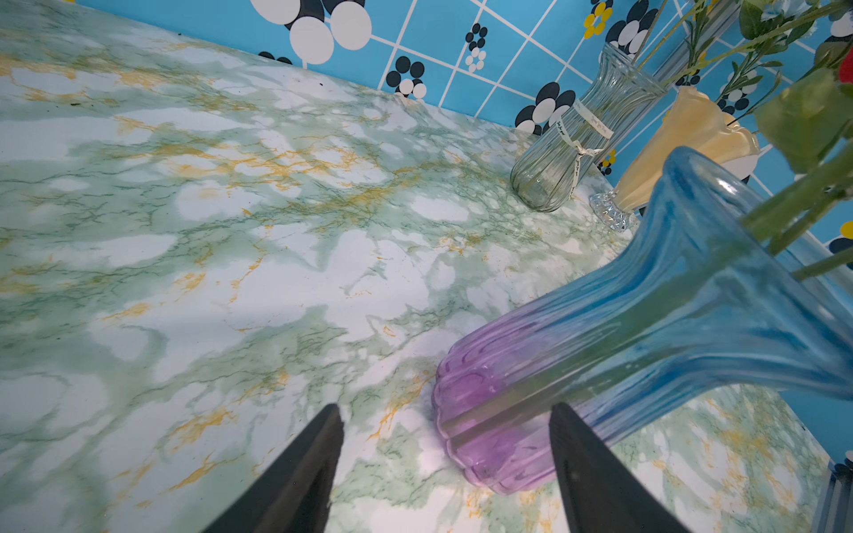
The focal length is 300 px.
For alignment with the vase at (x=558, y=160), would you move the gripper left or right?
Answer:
right
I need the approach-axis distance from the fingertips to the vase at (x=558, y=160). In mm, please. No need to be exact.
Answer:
390 mm
